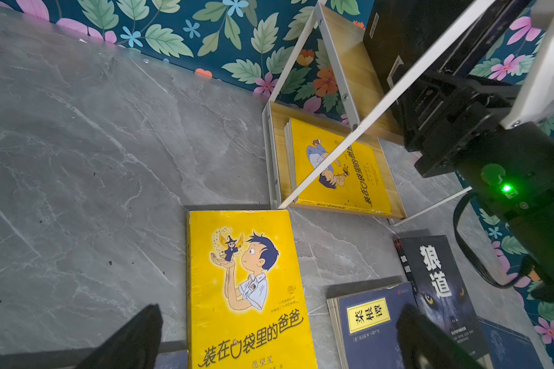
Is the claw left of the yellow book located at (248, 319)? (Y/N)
N

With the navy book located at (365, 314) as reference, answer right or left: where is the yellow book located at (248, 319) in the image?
left

